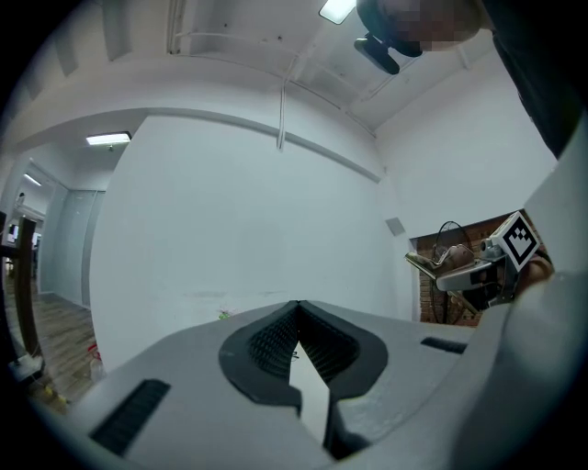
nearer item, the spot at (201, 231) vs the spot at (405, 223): The spot at (201, 231).
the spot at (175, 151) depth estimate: 593 millimetres.
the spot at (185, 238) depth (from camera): 565 millimetres.
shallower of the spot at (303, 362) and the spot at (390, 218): The spot at (303, 362).
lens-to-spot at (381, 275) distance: 1135 millimetres.
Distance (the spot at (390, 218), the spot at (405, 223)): 208 millimetres.
